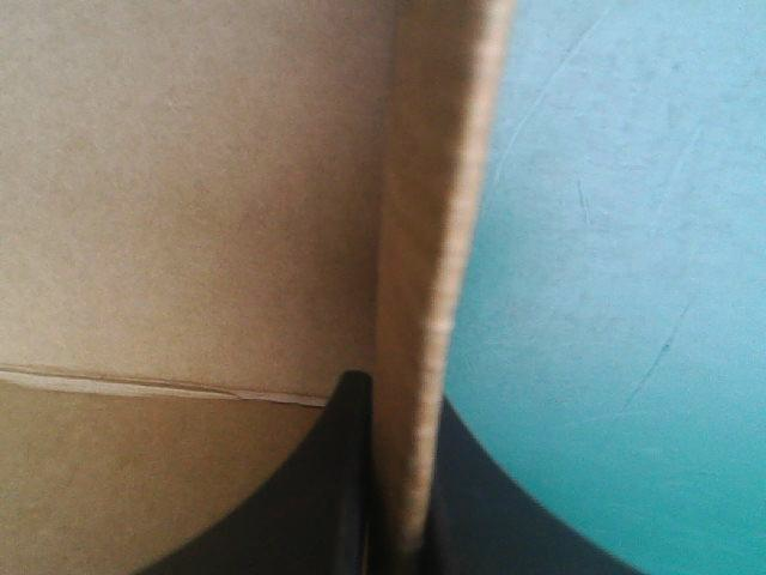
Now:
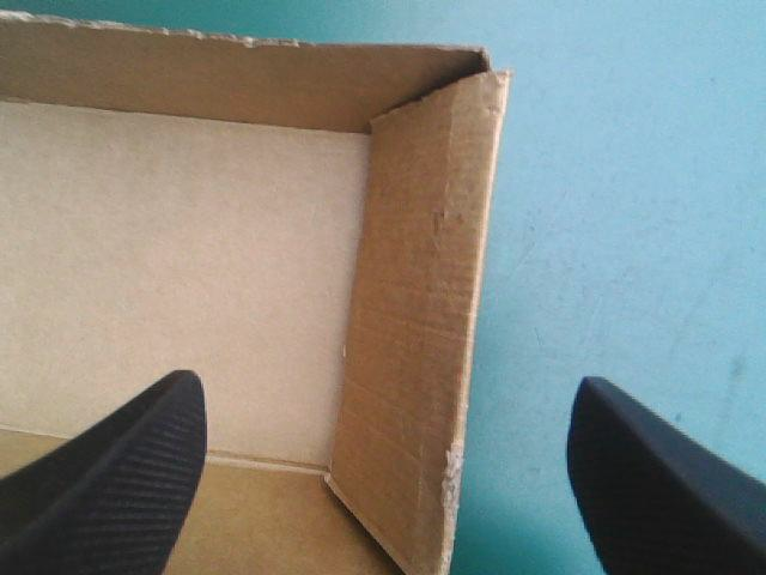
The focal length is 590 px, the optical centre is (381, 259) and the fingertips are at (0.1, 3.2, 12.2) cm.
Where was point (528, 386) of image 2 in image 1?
[557, 278]
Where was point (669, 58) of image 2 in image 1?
out of view
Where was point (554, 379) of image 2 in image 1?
[601, 266]
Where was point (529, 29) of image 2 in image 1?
out of view
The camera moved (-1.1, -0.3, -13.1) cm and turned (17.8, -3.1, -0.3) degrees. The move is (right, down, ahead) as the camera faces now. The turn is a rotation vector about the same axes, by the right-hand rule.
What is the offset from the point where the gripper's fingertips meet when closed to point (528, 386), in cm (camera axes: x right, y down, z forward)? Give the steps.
In image 1: (557, 278)
Lens distortion: small
With the camera's turn undone = (557, 278) rotated by (-17.8, 3.1, 0.3) degrees = (604, 473)
Shift in y = 473 - 386 = 87 px
Pixels from centre = 473 - 259 = 214 px
Depth = (focal length * move down - pixels from centre * move ahead) / shift = (590 * (-0.3) - 214 * (-13.1)) / 87 = (-177 - (-2803.4)) / 87 = 2626.4 / 87 = 30.2 cm
Right of the camera = (x - centre x) * depth / focal length = (528 - 381) * 30.2 / 590 = 7.5 cm
Down from the camera = (y - centre y) * depth / focal length = (386 - 259) * 30.2 / 590 = 6.5 cm
Offset = (right, down, depth) - fingertips = (7.5, 6.5, 30.2) - (0.1, 3.2, 12.2) = (7.4, 3.3, 18.0) cm
Is that point where the fingertips would close? no
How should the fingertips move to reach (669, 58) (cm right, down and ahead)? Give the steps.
In image 1: out of view, so can't triangulate
Depth by eye ≈ 30.3 cm
Right of the camera ≈ 14.6 cm
Down from the camera ≈ -10.2 cm
Offset = (right, down, depth) - fingertips = (14.6, -10.2, 30.3) - (0.1, 3.2, 12.2) = (14.5, -13.4, 18.1) cm
Is that point where the fingertips would close? no
